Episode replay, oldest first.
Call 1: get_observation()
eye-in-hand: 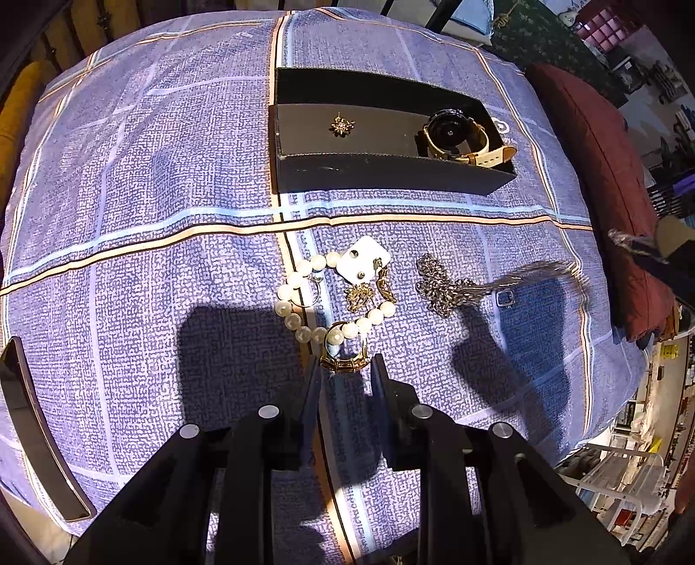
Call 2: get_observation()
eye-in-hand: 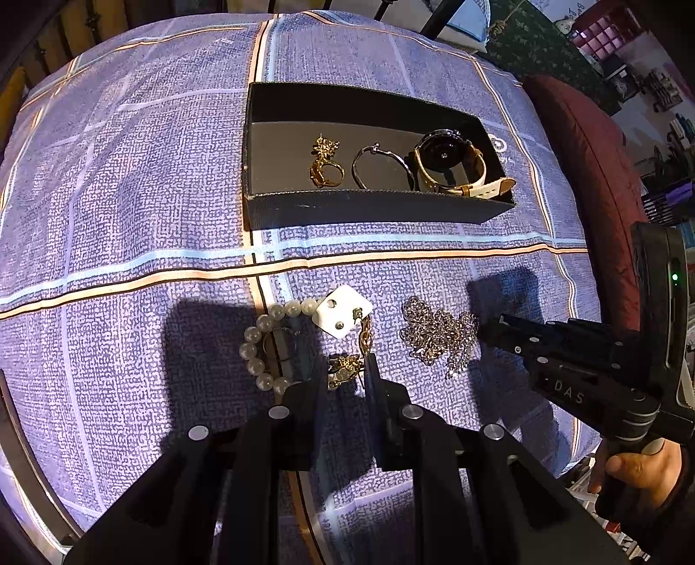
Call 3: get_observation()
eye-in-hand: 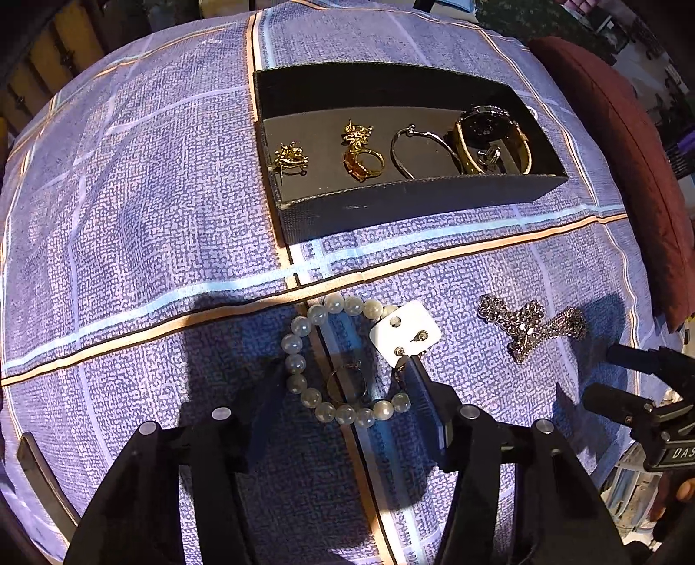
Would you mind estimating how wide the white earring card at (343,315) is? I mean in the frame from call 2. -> 3.1 cm
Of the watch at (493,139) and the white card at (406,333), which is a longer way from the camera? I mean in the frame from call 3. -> The watch
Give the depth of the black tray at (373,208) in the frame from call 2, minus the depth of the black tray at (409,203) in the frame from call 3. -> 3.7 cm
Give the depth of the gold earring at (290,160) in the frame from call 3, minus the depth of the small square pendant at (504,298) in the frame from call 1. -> -6.8 cm
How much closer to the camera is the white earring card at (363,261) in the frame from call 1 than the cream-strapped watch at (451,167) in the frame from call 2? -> 4.9 cm
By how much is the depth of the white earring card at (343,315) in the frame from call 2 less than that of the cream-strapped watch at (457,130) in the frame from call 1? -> 4.2 cm
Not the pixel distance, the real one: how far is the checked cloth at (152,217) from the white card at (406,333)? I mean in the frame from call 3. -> 15.7 cm
